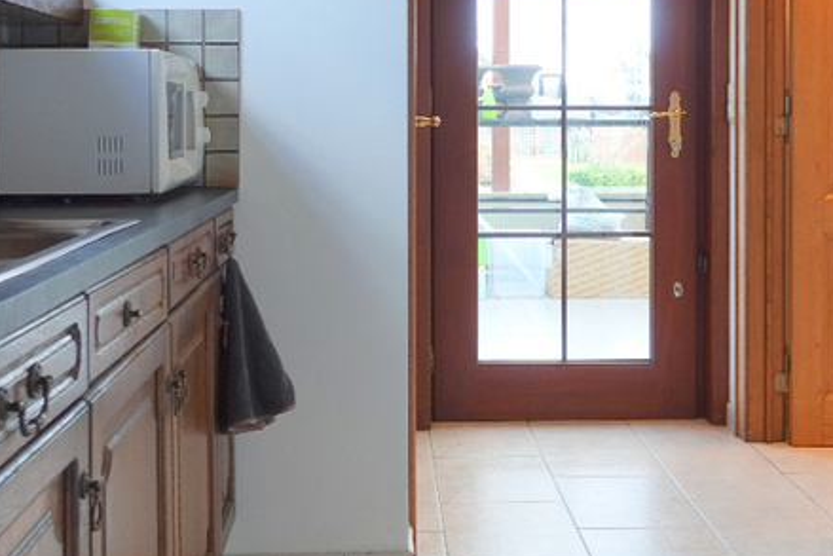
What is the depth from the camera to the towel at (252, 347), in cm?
231.9
